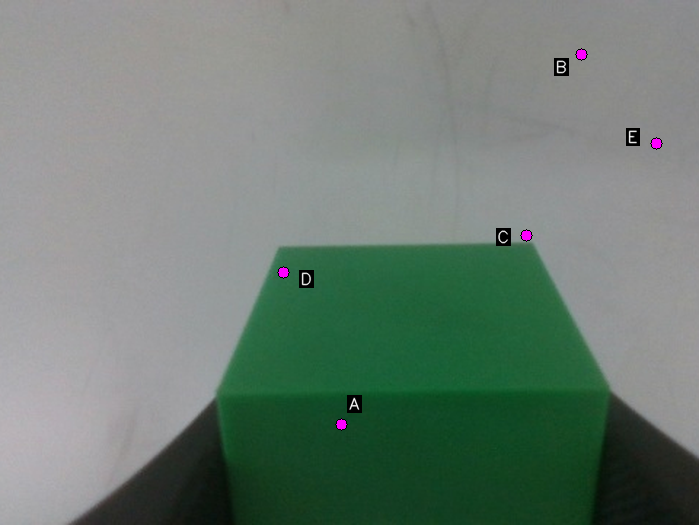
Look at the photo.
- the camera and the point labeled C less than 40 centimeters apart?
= Yes.
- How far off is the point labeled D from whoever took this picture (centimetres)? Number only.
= 13.7
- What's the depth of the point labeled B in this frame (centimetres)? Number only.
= 16.9
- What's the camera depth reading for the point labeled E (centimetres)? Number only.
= 17.9
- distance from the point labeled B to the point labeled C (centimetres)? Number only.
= 5.1
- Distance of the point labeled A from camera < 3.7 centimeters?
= No.
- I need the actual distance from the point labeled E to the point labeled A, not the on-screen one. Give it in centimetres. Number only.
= 13.4
